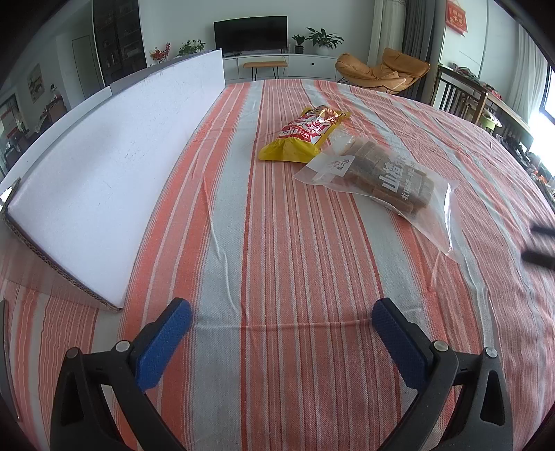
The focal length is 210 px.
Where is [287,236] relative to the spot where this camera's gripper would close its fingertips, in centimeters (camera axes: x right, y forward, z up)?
(0.5, 1.1, 3.6)

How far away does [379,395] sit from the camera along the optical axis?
0.264ft

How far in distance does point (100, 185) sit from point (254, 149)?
0.15m

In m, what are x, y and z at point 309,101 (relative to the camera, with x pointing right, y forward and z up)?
(0.050, 0.309, 0.233)

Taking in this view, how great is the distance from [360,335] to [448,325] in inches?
2.65

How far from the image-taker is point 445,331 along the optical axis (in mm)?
97

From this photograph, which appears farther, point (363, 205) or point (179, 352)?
point (363, 205)

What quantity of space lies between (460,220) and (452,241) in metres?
0.04

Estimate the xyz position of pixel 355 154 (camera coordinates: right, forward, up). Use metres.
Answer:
(0.065, 0.169, 0.073)

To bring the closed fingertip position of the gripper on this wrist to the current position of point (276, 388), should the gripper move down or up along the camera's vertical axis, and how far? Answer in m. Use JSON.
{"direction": "down", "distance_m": 0.039}

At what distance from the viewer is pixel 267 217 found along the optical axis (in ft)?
0.50

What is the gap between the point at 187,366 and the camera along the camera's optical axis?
90 millimetres

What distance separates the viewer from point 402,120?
11.45 inches

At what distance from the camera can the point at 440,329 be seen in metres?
0.10

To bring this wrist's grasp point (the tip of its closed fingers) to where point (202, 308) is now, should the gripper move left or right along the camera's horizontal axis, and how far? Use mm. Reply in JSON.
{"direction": "left", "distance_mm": 44}

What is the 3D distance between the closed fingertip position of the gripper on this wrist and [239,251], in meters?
0.04

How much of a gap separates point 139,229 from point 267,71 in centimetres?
270.2

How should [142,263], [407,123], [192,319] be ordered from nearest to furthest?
[192,319], [142,263], [407,123]

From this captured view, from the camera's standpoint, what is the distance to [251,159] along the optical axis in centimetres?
19.7

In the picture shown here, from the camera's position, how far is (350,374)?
3.53 inches

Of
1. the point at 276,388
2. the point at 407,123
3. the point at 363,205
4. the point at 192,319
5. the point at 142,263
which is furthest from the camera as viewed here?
the point at 407,123

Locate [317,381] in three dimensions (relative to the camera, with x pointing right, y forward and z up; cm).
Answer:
(1.9, 8.8, -7.1)

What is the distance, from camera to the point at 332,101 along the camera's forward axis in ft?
1.03

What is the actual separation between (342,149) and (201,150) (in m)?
0.15

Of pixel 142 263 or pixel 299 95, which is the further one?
pixel 299 95

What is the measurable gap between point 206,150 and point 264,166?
0.07 metres
